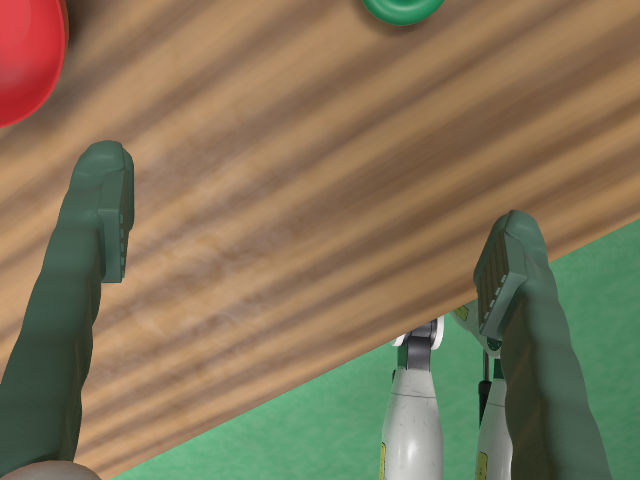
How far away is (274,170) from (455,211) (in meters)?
0.169

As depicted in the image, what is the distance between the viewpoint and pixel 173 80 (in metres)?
0.387

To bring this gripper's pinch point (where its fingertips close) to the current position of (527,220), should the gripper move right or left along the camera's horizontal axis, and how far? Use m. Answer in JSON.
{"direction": "right", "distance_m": 0.072}

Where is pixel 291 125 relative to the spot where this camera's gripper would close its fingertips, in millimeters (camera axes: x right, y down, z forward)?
(-22, -86, 229)

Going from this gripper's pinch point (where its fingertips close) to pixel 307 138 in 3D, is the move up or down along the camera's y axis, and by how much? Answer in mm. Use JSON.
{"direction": "up", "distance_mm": 77}

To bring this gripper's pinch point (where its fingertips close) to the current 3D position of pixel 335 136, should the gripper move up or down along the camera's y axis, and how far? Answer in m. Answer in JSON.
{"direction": "up", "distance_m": 0.078}

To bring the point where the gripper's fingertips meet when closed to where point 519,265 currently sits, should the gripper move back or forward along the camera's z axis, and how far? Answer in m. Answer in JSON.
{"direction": "back", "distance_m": 0.030}

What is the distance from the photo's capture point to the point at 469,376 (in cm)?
173.4

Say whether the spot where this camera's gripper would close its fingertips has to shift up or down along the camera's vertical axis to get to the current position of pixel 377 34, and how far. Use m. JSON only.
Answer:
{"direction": "up", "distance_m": 0.147}

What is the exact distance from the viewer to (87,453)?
0.625 metres

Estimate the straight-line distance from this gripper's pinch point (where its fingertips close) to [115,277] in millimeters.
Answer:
70

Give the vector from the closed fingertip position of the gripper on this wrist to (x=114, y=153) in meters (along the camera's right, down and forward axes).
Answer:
(-0.062, -0.018, -0.025)

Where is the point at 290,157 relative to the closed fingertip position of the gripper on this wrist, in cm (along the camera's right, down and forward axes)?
(-2.4, -6.2, 24.3)

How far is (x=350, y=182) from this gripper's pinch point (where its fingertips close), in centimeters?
26.1

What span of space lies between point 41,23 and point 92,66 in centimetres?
4.2

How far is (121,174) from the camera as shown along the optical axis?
0.489ft

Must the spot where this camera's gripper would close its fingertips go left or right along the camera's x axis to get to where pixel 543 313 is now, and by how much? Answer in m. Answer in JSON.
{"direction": "right", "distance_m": 0.061}

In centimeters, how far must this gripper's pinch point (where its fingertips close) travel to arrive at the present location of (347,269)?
30.7

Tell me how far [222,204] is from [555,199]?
0.301 m

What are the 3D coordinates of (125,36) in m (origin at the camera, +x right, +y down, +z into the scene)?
(-0.147, -0.154, 0.370)
